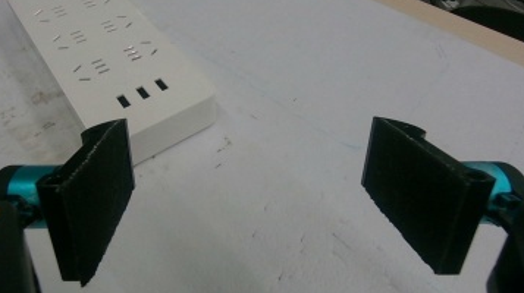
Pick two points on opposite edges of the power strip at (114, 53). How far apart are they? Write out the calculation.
Physical size: about 8.5 cm
Opposite edges: (60, 86), (155, 29)
Apparent size = sqrt((155 - 60)^2 + (86 - 29)^2) = 111 px
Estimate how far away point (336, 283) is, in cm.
17.4
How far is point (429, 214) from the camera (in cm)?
8.1
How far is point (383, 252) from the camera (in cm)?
18.4
